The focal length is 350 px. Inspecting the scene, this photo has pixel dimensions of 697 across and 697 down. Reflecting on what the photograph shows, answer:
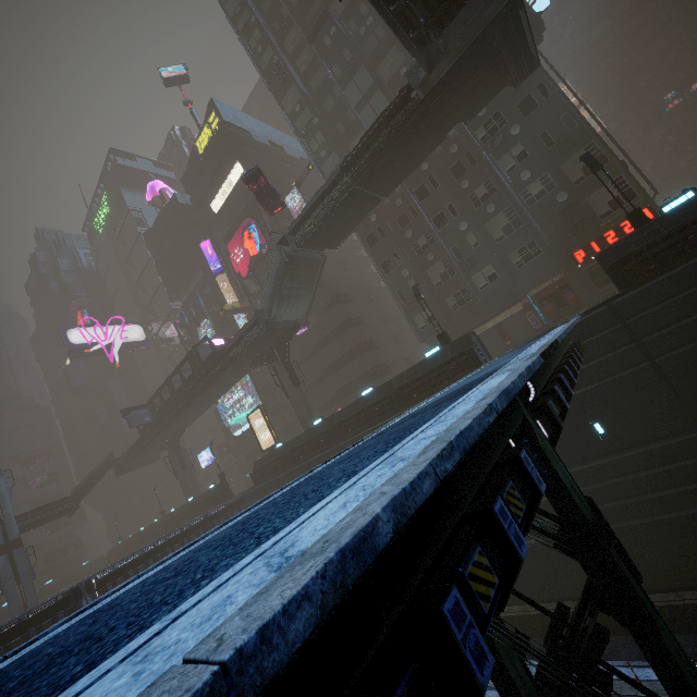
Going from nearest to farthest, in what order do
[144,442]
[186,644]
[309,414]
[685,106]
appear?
[186,644] < [309,414] < [144,442] < [685,106]

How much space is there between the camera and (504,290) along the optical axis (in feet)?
87.9

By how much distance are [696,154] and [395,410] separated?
220 feet

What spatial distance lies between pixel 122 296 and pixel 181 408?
5173cm

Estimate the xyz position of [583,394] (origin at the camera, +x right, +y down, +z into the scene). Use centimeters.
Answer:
(1071, 211, 1590)

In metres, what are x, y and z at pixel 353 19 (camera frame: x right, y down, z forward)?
(0.45, -30.57, 32.34)

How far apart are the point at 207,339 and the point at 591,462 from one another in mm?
31479

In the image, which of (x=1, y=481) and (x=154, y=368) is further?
(x=154, y=368)

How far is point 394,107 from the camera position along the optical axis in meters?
19.7

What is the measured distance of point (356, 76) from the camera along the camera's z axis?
103 ft

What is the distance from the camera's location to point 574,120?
23.9m

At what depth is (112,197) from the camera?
73438mm

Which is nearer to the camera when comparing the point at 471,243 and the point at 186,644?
the point at 186,644

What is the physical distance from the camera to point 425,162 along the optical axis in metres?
28.6

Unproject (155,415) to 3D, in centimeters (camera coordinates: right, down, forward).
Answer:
(-2359, 817, 4253)

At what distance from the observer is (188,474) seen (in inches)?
1853

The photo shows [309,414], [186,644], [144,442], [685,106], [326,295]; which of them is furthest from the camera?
[685,106]

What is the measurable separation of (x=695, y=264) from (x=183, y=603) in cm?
1868

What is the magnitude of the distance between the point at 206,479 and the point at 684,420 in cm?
6910

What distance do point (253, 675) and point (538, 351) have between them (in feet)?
19.9

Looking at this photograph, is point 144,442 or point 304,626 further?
point 144,442

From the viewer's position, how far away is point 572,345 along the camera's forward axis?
1425 cm

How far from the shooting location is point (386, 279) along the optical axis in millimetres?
32125
